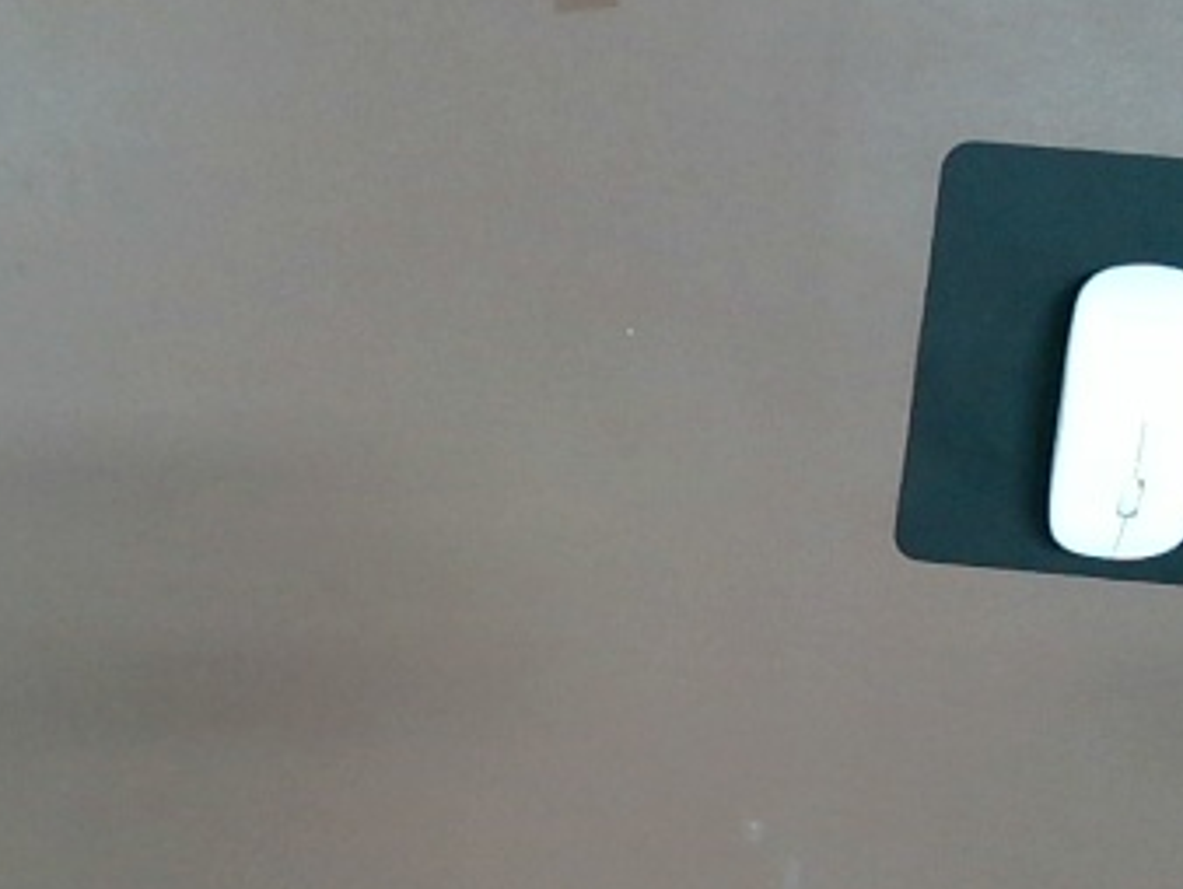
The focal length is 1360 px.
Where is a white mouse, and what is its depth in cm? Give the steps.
Pixel: (1146, 358)
Endpoints: (1119, 557), (1161, 266)
Apparent size = sqrt((1161 - 1119)^2 + (557 - 266)^2) = 294 px
True size ≈ 11.0 cm
Distance = focal length * true size / apparent size = 1360 * 11.0 / 294 = 50.9 cm
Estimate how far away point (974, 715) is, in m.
0.548
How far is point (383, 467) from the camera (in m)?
0.549
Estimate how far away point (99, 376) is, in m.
0.552
